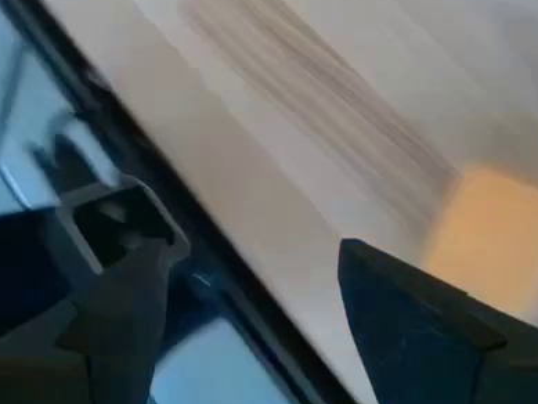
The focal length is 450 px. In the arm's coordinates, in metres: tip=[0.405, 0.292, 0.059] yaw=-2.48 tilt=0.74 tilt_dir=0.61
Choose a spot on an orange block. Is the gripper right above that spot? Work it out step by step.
Orange block: pixel (498, 235)
Going straight down, the gripper lands at: (379, 195)
Gap right in the picture ≈ 0.037 m
Gap up in the picture ≈ -0.003 m
Picture right, in the arm's axes = (cos(yaw), sin(yaw)) = (cos(-2.48), sin(-2.48)) = (-0.789, -0.614)
Picture up, in the arm's axes = (-sin(yaw), cos(yaw)) = (0.614, -0.789)
Move = gap right × picture right + gap up × picture up = 0.037 × (-0.789, -0.614) + (-0.003) × (0.614, -0.789) = (-0.031, -0.020) m
New position = tip + move = (0.405, 0.292) + (-0.031, -0.020) = (0.374, 0.272) m
Distance to move = √((-0.031)² + (-0.020)²) = 0.037 m
Lined up (within 0.02 m)? 0.037 ≥ 0.02, so no
